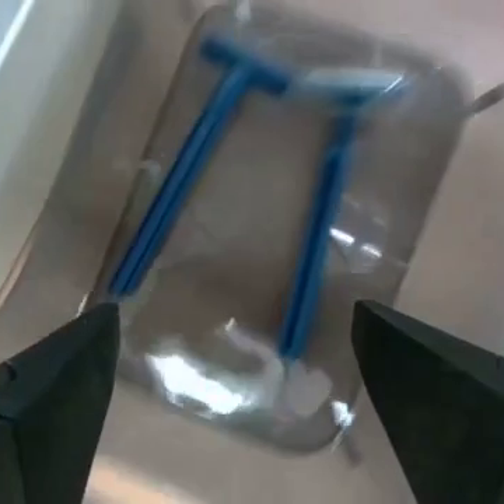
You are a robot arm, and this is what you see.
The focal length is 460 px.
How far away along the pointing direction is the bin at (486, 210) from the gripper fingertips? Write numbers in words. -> eight centimetres
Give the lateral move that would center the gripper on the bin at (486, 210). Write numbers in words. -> ten centimetres right
